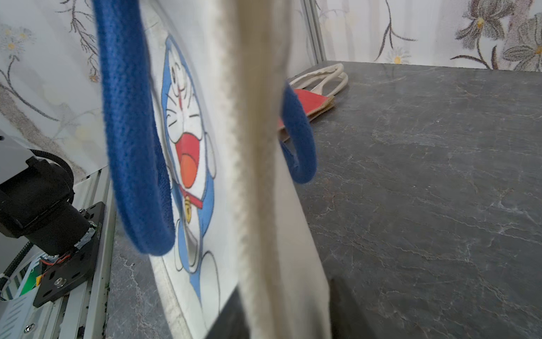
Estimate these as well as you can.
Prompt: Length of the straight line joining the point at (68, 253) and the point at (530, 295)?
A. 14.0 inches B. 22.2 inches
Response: B. 22.2 inches

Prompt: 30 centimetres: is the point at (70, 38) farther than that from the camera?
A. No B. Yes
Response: B. Yes

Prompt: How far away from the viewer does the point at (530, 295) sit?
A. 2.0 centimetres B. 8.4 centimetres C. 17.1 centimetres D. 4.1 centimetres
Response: C. 17.1 centimetres

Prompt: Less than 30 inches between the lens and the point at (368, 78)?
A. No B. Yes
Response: B. Yes

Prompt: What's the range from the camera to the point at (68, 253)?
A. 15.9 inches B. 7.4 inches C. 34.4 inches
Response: A. 15.9 inches

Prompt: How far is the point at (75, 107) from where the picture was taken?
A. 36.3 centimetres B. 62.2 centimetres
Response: B. 62.2 centimetres

